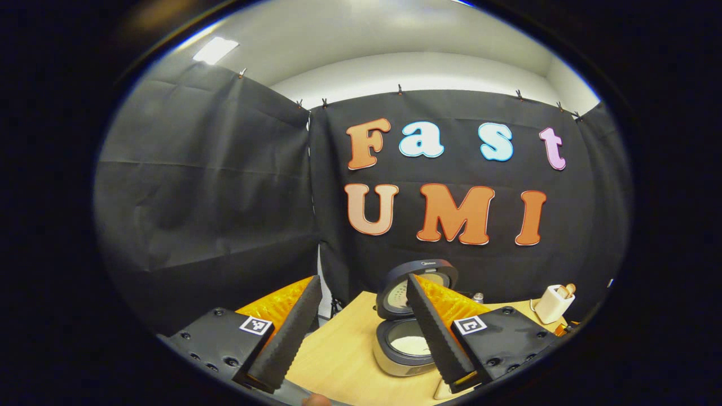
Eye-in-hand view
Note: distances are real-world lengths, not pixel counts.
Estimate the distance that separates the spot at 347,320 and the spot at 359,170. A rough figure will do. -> 88 centimeters.
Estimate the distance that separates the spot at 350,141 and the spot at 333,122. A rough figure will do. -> 23 centimeters.
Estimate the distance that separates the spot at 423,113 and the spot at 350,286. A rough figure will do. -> 137 centimeters.
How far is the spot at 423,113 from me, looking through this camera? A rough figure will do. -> 84 centimeters.
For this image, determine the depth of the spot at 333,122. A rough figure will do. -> 108 centimeters.
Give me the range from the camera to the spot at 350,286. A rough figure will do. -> 120 centimeters.
